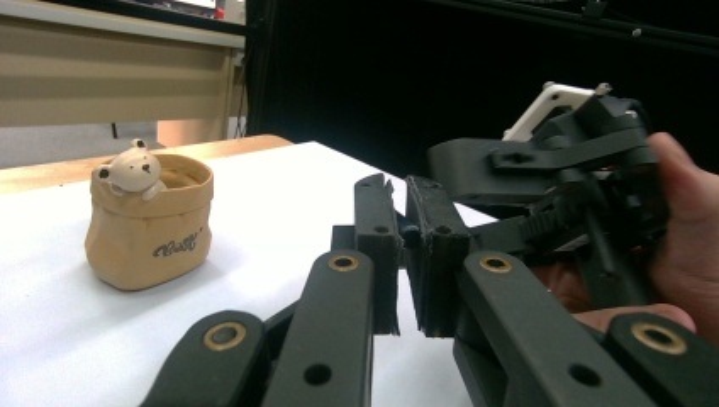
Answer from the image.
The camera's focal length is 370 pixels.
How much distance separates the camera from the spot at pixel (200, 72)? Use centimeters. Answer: Roughly 170 cm.
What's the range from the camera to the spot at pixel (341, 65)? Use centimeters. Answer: Its depth is about 116 cm.
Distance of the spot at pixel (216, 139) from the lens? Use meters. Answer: It's about 1.91 m away.
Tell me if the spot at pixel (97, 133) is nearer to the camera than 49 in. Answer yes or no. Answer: No.
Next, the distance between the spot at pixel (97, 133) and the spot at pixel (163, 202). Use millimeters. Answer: I'd say 2463 mm.
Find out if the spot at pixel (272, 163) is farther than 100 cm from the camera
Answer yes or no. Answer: No.
